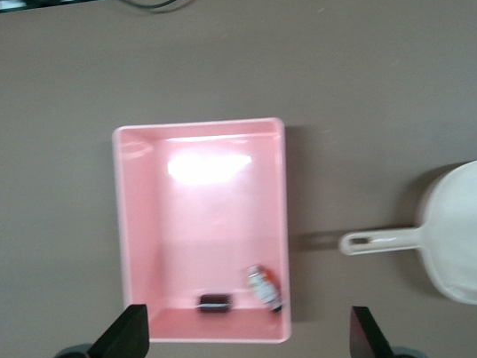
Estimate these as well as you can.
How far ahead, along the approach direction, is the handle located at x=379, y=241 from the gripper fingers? 14.6 inches.
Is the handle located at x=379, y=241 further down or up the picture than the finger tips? Up.
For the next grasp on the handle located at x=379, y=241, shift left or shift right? Right.
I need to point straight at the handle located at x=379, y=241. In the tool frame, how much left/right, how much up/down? 7.0 inches right, then 1.6 inches down.
